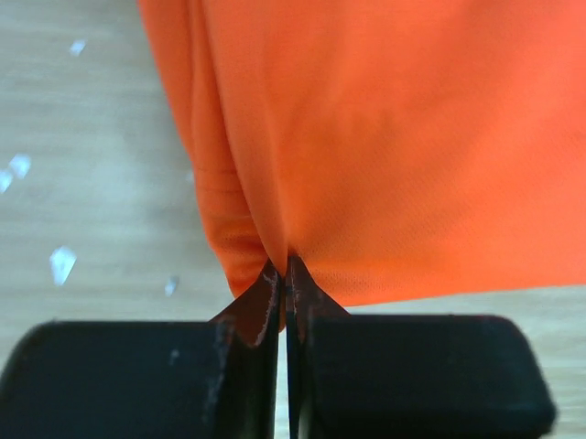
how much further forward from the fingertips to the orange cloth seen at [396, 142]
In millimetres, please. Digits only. 37
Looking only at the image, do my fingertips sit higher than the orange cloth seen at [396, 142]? no
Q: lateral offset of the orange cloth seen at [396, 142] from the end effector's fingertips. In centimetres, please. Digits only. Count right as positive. 4.5
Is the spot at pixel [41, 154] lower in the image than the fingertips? no
